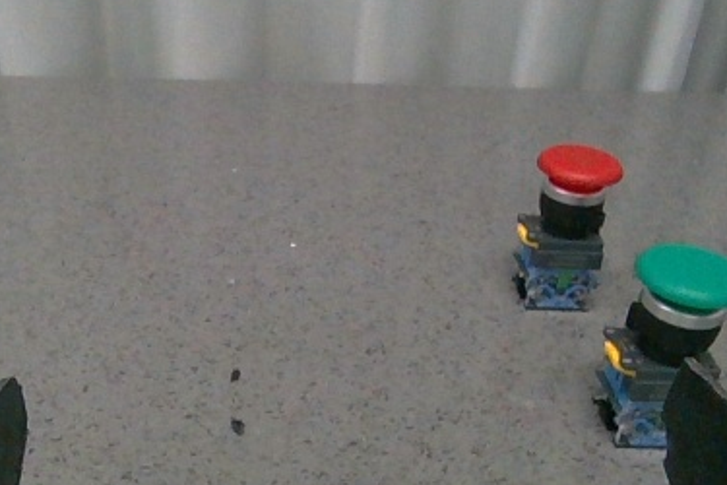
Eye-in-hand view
Checking: how far is the red button @ (582, 169) from my camera right now?
a: 354 mm
b: 234 mm
c: 812 mm
d: 536 mm
a: 354 mm
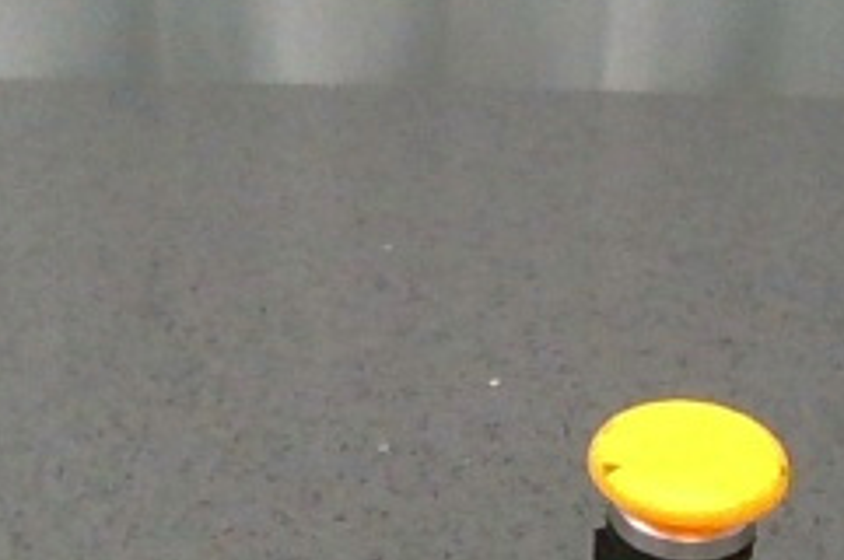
Checking: how far is the yellow cap @ (695, 467) from my camera right now?
a: 159 mm
b: 268 mm
b: 268 mm
